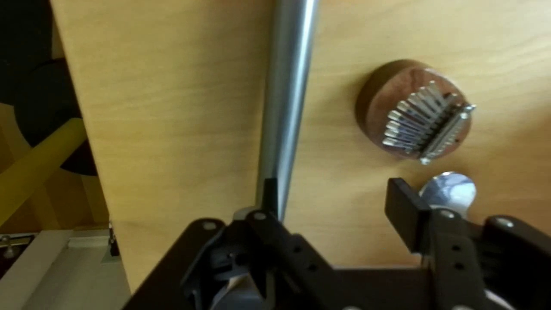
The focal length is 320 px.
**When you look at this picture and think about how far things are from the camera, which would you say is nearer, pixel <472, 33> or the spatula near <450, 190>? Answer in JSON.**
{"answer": "pixel <472, 33>"}

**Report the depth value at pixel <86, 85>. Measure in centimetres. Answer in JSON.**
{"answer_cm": 16.9}

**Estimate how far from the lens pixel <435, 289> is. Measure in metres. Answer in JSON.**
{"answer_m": 0.081}

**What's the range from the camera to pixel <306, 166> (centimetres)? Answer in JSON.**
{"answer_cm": 20.8}

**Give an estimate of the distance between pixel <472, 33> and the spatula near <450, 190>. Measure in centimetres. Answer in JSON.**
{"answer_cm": 9.6}

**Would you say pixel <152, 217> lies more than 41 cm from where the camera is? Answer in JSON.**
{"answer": false}

